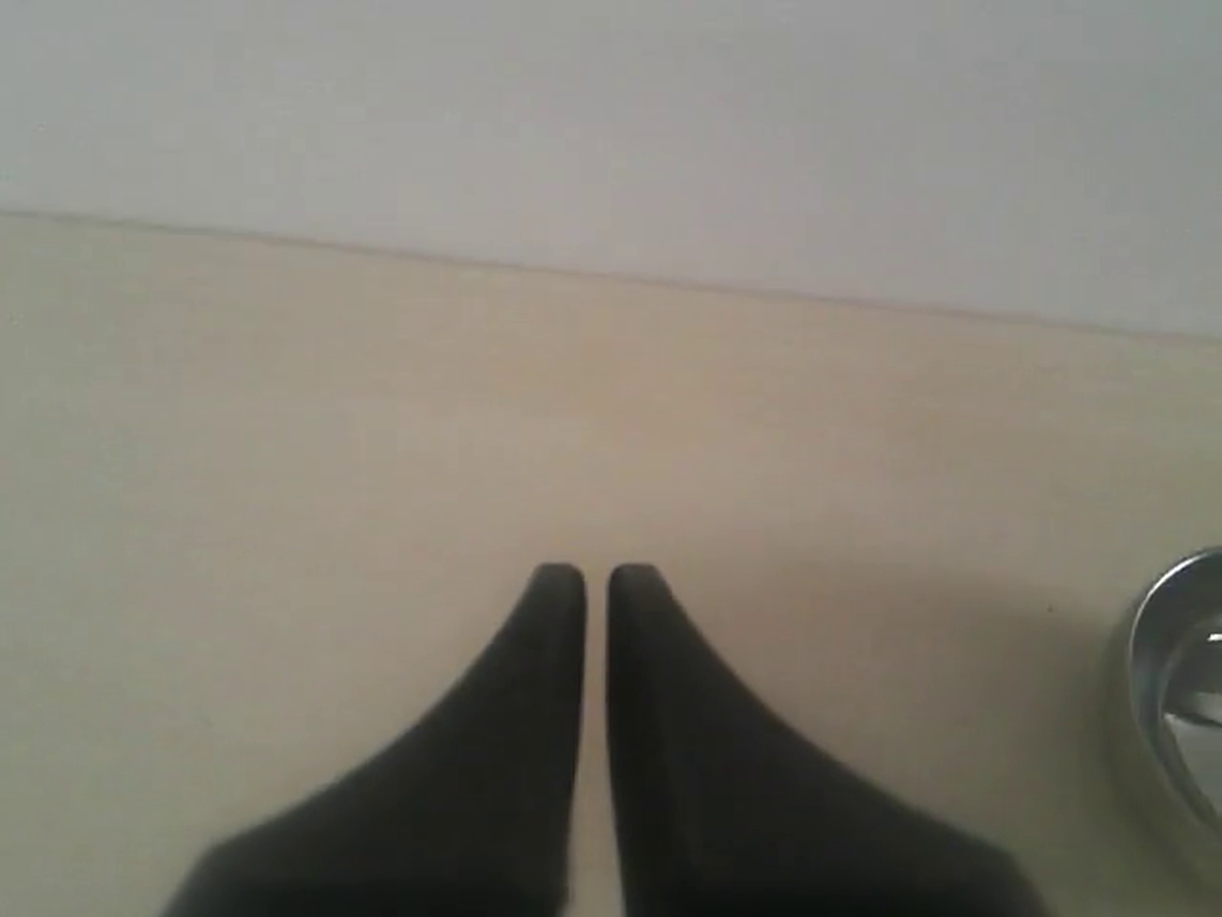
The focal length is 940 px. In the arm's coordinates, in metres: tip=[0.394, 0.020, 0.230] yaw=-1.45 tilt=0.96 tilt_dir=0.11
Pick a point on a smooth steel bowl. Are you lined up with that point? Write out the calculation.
Smooth steel bowl: at (1184, 684)
Spot straight below the gripper: below the picture
Gap right in the picture ≈ 0.216 m
Gap up in the picture ≈ 0.075 m
Picture right, in the arm's axes = (cos(yaw), sin(yaw)) = (cos(-1.45), sin(-1.45)) = (0.121, -0.993)
Picture up, in the arm's axes = (-sin(yaw), cos(yaw)) = (0.993, 0.121)
Move = gap right * picture right + gap up * picture up = 0.216 * (0.121, -0.993) + 0.075 * (0.993, 0.121) = (0.101, -0.205) m
New position = tip + move = (0.394, 0.020) + (0.101, -0.205) = (0.495, -0.185) m
Distance to move = sqrt(0.101^2 + (-0.205)^2) = 0.229 m
Lined up (within 0.02 m)? 0.229 >= 0.02, so no
